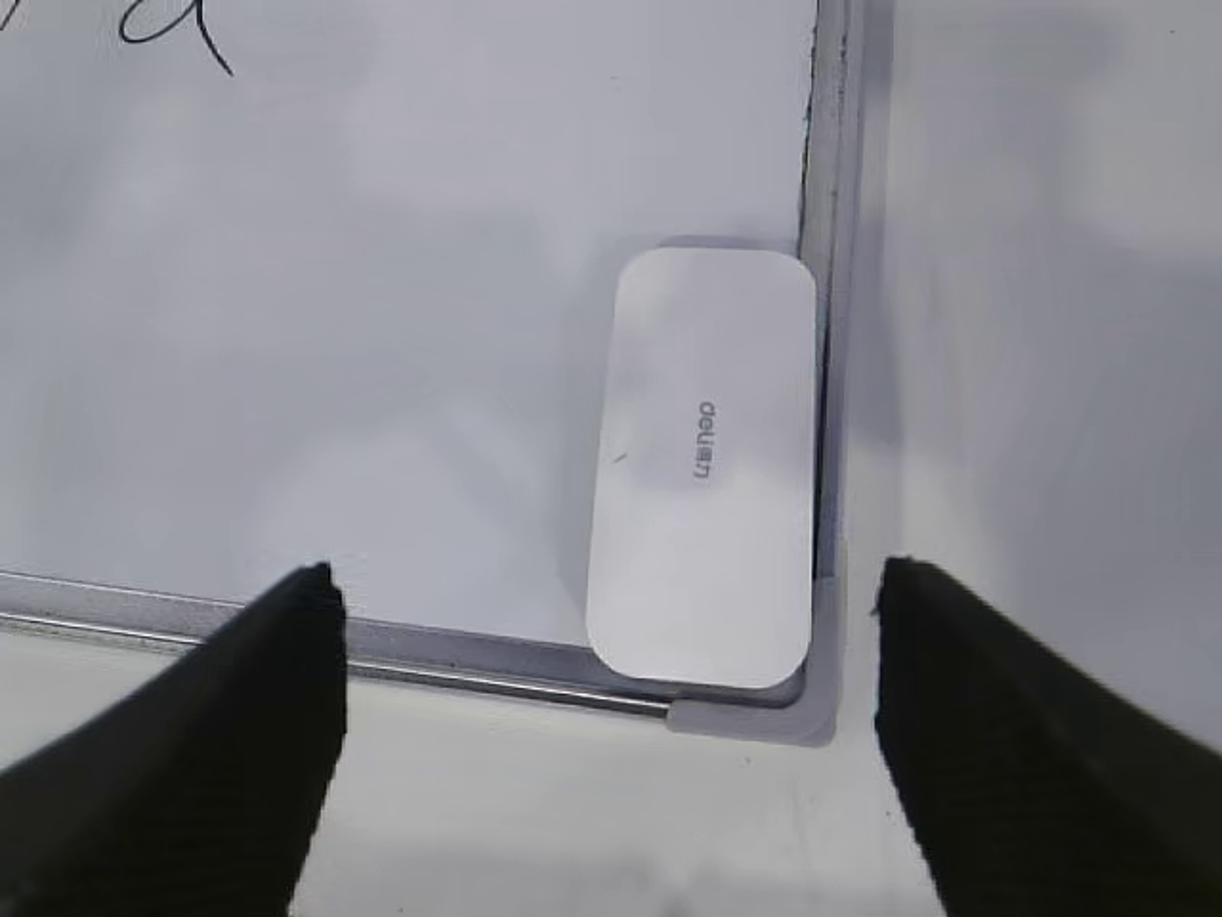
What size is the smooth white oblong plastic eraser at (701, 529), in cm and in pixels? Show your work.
True size: about 13.6 cm
Opposite edges: (695, 682), (714, 249)
Size in the image = sqrt((714 - 695)^2 + (682 - 249)^2) = 433 px
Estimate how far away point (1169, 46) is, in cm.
33.5
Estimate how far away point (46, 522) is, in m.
0.307
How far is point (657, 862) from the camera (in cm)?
26.9
